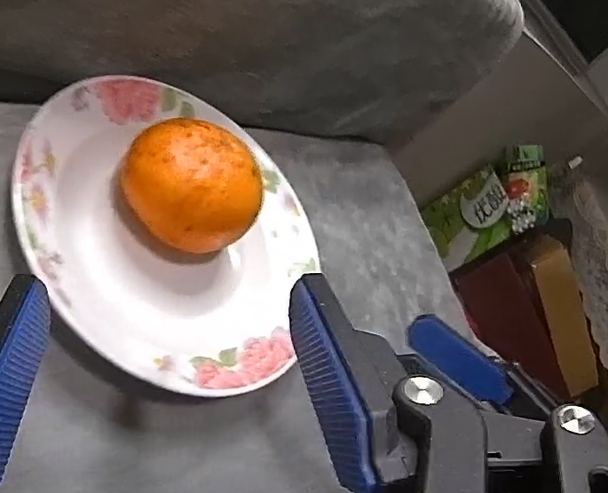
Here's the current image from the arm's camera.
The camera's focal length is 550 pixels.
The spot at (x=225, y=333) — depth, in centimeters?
27.1

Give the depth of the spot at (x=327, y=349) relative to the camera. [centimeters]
10.2

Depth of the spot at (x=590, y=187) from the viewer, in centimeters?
112.7

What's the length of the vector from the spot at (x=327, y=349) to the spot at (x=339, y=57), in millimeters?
297

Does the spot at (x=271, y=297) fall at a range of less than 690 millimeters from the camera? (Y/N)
Y

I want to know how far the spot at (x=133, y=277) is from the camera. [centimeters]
25.6

